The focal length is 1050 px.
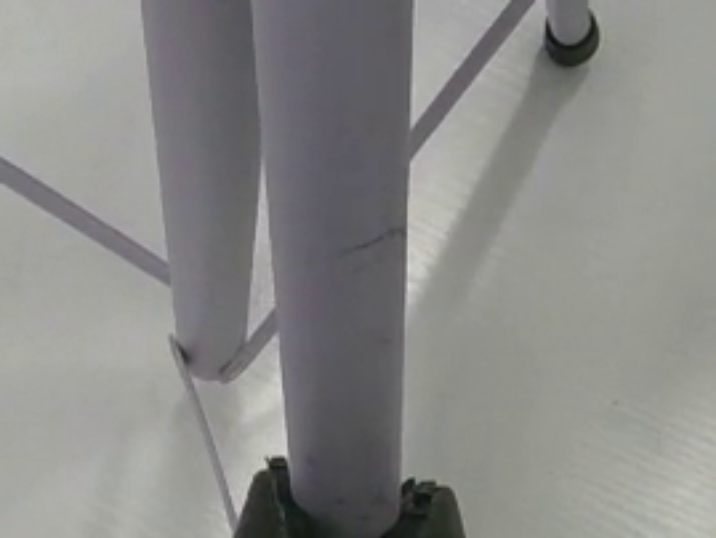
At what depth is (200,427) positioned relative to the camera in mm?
321

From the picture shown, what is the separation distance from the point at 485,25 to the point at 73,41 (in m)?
0.146

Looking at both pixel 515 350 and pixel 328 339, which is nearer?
pixel 328 339

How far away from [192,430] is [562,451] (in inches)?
4.59

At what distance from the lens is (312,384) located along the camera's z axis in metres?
0.113

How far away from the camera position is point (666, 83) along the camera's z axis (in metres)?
0.385

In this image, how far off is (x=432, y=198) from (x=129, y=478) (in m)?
0.136

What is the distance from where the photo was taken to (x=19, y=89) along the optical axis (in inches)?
14.33

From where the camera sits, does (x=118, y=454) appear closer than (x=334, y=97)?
No

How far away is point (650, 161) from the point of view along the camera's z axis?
37.2 cm

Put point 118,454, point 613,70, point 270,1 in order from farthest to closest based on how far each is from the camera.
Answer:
point 613,70, point 118,454, point 270,1

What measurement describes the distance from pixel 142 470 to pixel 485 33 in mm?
196

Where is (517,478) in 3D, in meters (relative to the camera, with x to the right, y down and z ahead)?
(0.050, 0.066, 0.322)

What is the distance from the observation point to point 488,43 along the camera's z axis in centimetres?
38.4

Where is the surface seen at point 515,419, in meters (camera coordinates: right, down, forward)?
(0.050, 0.048, 0.330)

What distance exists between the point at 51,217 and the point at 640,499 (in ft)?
0.688

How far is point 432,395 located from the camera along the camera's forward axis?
13.05 inches

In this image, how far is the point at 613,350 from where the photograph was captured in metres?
0.342

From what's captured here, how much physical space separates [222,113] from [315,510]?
81 millimetres

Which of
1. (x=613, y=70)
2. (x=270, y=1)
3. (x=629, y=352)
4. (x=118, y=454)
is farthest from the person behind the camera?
(x=613, y=70)

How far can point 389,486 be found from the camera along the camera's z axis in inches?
4.82

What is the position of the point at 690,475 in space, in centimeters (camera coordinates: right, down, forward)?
(10.8, 6.6, 32.6)
